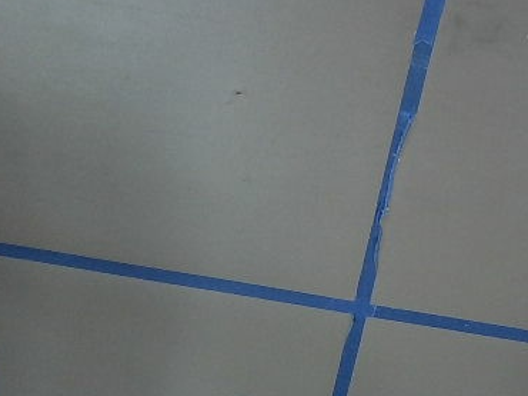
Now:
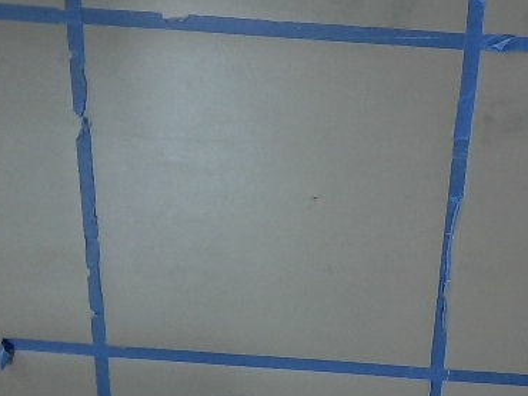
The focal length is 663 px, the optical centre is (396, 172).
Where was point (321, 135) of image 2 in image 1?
[252, 15]
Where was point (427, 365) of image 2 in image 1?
[351, 298]
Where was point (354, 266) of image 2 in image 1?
[278, 179]
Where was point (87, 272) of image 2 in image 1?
out of view
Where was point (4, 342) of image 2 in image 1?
out of view
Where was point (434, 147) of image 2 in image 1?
[389, 49]
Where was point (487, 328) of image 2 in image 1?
[424, 265]
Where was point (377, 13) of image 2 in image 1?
out of view
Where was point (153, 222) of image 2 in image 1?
[33, 98]
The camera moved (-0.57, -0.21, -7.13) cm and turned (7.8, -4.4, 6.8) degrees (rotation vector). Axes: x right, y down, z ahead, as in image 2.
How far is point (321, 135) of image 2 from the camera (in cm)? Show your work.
Match in image 1: (252, 15)
Lens distortion: small
Without the rotation = (252, 15) rotated by (-7.8, 4.4, -6.8) degrees = (295, 124)
Parallax in x = 295 - 321 = -26 px
Pixels from centre = 295 - 396 = -101 px
Depth = (focal length × move right - pixels from centre × move ahead) / parallax = (663 × (-0.57) - (-101) × (-7.13)) / (-26) = (-377.91 - 720.13) / (-26) = -1098.04 / (-26) = 42.2 cm
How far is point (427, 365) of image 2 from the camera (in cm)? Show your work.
Match in image 1: (351, 298)
Lens distortion: small
Without the rotation = (351, 298) rotated by (-7.8, 4.4, -6.8) degrees = (422, 396)
Parallax in y = 396 - 365 = 31 px
Pixels from centre = 396 - 172 = 224 px
Depth = (focal length × move down - pixels from centre × move ahead) / parallax = (663 × (-0.21) - 224 × (-7.13)) / 31 = (-139.23 - (-1597.12)) / 31 = 1457.89 / 31 = 47.0 cm
